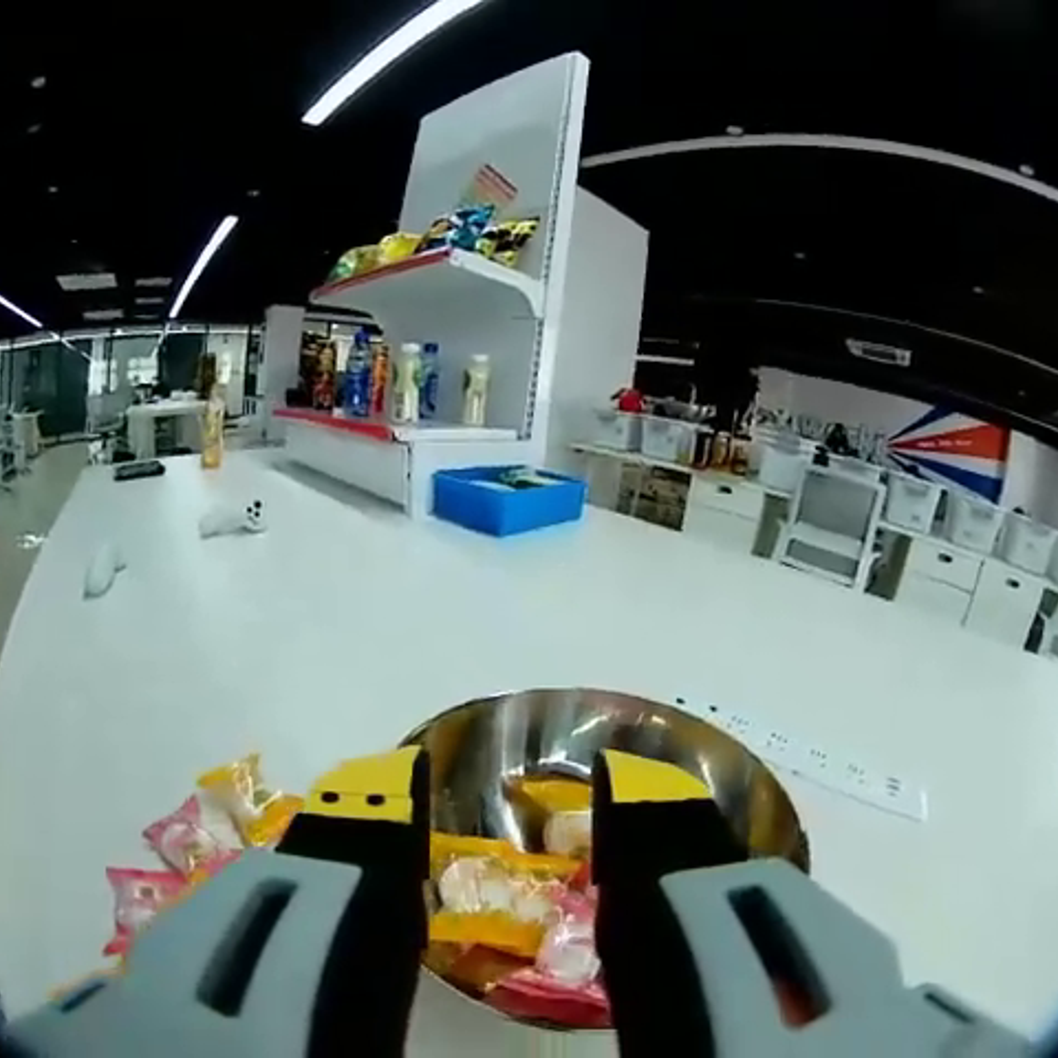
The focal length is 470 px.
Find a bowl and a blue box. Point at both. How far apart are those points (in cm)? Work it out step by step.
Bowl: pixel (483, 743), depth ≈ 23.4 cm
Blue box: pixel (503, 512), depth ≈ 81.7 cm
Difference in the image plane ≈ 14.9 cm
Depth difference = 81.7 - 23.4 = 58.3 cm
Straight-line distance = √(difference in the image plane² + depth difference²) = √(14.9² + 58.3²) = 60.2 cm
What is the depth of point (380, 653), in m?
0.432
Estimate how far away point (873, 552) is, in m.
1.696
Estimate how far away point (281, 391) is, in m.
6.255
